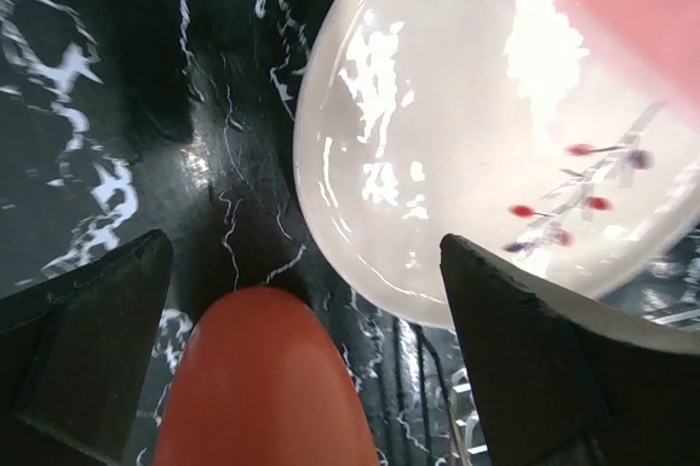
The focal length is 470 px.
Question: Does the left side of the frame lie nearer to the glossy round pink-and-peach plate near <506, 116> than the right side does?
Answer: no

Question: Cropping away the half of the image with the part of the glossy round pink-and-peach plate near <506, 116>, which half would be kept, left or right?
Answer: left

